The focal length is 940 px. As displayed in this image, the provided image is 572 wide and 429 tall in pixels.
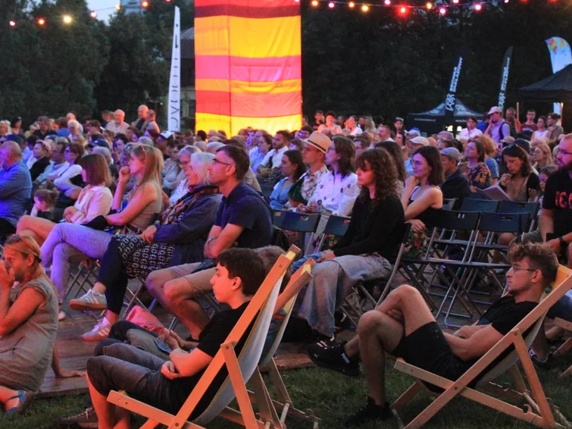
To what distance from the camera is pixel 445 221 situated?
22.8ft

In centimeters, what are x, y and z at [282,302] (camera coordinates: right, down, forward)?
(-2, 37, 399)

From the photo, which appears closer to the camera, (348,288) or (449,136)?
(348,288)

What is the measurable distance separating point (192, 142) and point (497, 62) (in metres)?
28.1

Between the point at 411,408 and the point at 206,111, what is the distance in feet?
36.4

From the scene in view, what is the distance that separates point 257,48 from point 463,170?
20.6 feet

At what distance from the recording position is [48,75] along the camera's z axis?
3677 centimetres

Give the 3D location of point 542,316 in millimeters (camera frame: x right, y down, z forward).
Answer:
(1205, 479, 4423)

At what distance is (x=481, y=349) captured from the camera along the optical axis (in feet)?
14.5

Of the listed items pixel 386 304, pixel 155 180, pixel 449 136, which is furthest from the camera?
pixel 449 136

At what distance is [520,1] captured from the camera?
36.0 m

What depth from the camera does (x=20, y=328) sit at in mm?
4971

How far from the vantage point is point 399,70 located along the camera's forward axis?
38270 millimetres

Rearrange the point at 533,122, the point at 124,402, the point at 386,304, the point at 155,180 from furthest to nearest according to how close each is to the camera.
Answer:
the point at 533,122, the point at 155,180, the point at 386,304, the point at 124,402

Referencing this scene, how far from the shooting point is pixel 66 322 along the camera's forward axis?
23.1ft

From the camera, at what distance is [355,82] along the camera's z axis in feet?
131

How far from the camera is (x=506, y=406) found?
173 inches

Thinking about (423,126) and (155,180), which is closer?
(155,180)

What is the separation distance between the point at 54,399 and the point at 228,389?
1.50m

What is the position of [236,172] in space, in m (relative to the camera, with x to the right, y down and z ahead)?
(-0.32, -0.28, 6.15)

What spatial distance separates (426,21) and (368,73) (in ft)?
11.3

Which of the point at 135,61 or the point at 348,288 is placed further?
the point at 135,61

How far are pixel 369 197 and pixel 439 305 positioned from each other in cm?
165
